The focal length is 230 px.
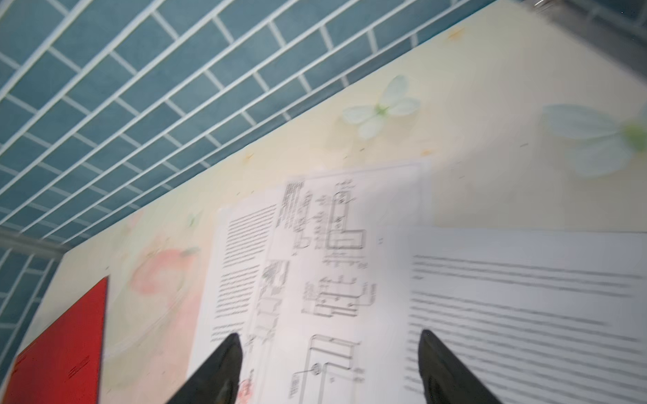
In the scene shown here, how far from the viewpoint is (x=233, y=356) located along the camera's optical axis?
0.084m

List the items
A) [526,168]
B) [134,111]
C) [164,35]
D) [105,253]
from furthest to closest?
[105,253] > [134,111] > [164,35] > [526,168]

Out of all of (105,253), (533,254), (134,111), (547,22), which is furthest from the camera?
(105,253)

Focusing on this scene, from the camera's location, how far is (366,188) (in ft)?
0.952

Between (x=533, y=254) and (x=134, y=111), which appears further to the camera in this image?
(x=134, y=111)

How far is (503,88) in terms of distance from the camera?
0.877 feet

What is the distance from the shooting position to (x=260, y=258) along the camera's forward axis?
0.317m

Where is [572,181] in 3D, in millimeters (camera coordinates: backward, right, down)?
(-196, 212, -17)

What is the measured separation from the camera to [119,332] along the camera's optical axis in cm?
38.3

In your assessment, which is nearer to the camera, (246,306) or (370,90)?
(246,306)

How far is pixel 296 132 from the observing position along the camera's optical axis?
1.344 ft

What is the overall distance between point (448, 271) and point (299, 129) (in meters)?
0.312

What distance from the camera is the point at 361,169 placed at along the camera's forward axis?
12.10 inches

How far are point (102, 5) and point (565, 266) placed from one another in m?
0.552

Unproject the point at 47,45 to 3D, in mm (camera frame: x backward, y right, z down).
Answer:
(-328, -374, -198)

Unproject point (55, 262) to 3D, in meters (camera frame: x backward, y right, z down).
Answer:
(-0.664, -0.760, 0.161)

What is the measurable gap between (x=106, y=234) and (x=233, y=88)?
0.502 metres

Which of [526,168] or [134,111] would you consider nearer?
[526,168]

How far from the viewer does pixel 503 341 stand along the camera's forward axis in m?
0.170

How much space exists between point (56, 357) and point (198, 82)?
551mm

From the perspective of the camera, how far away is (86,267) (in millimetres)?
561

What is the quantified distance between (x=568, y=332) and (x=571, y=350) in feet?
0.035

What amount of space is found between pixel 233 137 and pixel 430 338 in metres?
0.491
